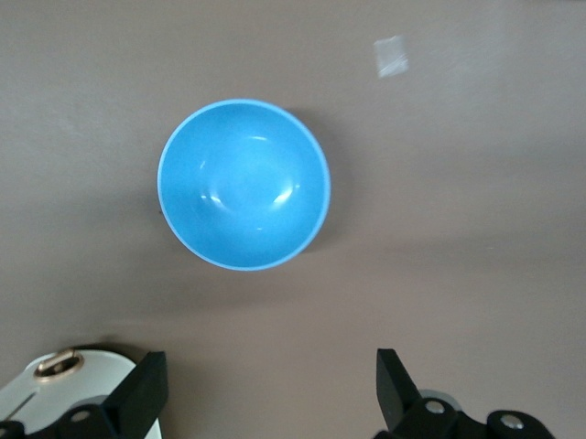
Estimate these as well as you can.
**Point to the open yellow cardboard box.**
I can't tell, because I don't see any open yellow cardboard box.

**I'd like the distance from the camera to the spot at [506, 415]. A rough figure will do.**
Roughly 10 centimetres.

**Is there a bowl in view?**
yep

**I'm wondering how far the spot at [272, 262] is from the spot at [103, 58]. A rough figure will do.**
About 23 centimetres, straight-line.

